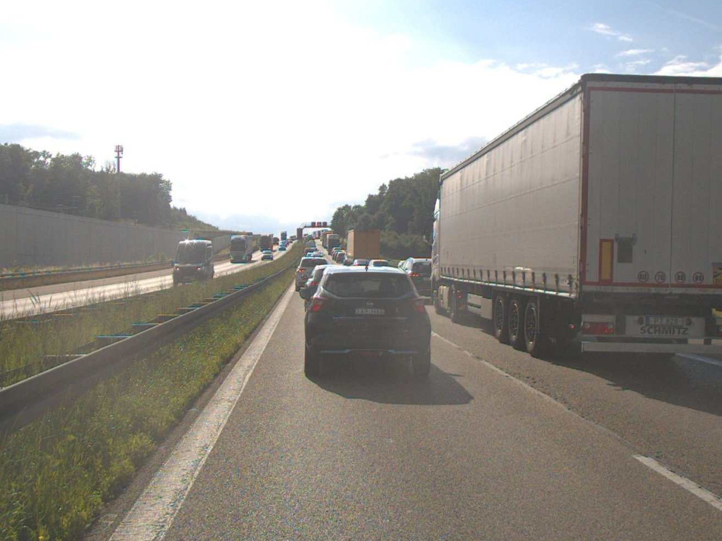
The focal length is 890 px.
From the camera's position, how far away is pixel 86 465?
5827 millimetres

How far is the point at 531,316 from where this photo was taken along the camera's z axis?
15.5 metres

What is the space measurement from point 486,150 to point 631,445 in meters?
12.1

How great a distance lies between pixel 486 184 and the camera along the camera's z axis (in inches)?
763

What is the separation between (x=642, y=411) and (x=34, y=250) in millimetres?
76375

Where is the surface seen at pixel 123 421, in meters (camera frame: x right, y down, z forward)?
(-1.93, 1.17, 7.21)

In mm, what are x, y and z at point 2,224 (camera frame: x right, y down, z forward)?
(-28738, -3496, 70725)

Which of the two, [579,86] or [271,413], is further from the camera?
[579,86]

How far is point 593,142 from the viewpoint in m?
12.3

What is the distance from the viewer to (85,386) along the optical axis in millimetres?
7231

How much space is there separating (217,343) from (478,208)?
7914 millimetres

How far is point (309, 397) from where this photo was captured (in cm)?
1025

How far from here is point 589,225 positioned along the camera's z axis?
11930 millimetres

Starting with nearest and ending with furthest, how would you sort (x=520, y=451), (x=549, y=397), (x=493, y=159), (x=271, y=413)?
(x=520, y=451), (x=271, y=413), (x=549, y=397), (x=493, y=159)

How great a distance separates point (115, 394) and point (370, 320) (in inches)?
186

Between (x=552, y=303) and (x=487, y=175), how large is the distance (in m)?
5.31

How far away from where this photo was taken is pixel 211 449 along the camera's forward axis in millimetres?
7339

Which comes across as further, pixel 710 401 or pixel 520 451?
pixel 710 401

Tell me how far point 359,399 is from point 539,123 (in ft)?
22.1

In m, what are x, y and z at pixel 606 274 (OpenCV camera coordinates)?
(3.36, 0.05, 12.26)

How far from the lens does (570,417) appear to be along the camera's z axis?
9.19 m

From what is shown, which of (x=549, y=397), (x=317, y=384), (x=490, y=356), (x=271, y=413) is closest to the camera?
(x=271, y=413)
